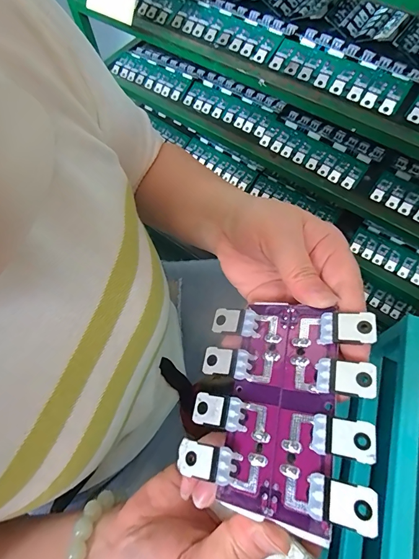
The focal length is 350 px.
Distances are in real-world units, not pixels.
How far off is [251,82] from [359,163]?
0.221 m

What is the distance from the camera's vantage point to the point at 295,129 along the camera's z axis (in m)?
0.591

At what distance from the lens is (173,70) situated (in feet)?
2.227

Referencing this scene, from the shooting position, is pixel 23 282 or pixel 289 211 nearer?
pixel 23 282

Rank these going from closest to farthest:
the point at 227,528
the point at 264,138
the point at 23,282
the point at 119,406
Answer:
the point at 227,528, the point at 23,282, the point at 119,406, the point at 264,138

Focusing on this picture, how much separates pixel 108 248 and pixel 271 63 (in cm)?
39.6

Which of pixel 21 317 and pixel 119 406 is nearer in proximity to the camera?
pixel 21 317

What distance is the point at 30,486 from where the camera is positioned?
22.2 cm

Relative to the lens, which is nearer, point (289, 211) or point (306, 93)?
point (289, 211)

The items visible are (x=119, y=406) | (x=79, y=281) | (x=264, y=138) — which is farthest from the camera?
(x=264, y=138)

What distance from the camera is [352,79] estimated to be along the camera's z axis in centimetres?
43.8

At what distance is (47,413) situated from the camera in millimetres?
223

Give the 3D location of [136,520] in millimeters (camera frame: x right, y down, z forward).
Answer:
(-44, 141, 214)

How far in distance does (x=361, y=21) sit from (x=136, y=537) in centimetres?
66.4

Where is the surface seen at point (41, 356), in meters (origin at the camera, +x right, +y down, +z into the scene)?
(-0.105, 0.047, 0.216)

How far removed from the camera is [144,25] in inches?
20.55

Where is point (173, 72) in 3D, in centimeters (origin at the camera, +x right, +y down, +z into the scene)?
(-7.4, -42.6, 67.2)

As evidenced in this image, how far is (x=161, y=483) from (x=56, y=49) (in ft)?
0.907

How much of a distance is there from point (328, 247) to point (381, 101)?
332 mm

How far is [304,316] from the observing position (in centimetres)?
20.1

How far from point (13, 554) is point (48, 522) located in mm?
26

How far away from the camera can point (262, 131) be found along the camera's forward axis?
60.3 cm

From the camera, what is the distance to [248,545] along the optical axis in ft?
0.561
